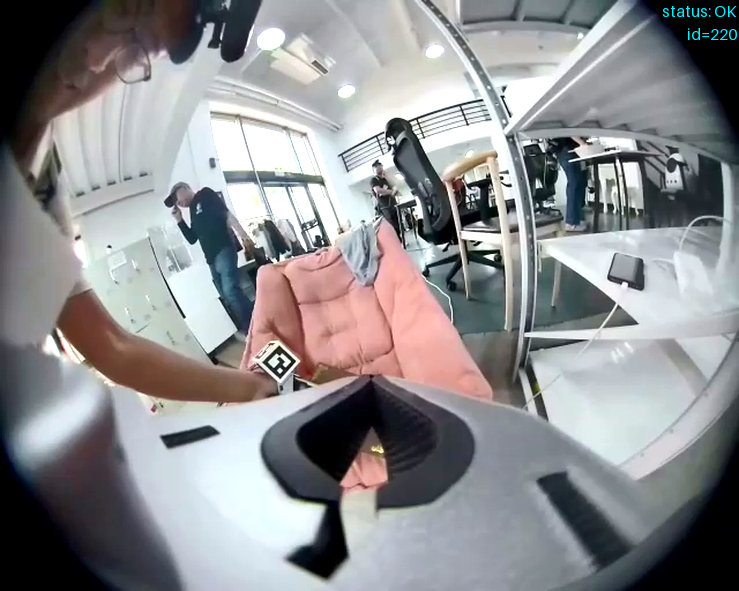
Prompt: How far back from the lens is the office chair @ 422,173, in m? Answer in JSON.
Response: {"value_m": 0.92}

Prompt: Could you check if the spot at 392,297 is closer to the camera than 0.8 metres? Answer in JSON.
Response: {"value": true}

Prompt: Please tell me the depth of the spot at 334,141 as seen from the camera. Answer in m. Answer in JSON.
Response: {"value_m": 5.40}

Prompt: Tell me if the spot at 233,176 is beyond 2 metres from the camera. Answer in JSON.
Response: {"value": true}

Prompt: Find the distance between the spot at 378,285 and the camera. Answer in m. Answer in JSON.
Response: {"value_m": 0.65}

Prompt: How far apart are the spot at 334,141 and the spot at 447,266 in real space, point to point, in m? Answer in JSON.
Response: {"value_m": 7.08}

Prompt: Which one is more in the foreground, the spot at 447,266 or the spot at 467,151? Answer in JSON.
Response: {"value": "spot at 447,266"}

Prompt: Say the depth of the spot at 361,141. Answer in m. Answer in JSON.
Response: {"value_m": 5.08}

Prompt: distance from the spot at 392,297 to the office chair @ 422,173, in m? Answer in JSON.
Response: {"value_m": 0.84}

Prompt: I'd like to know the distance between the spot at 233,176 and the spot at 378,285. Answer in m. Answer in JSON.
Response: {"value_m": 4.17}

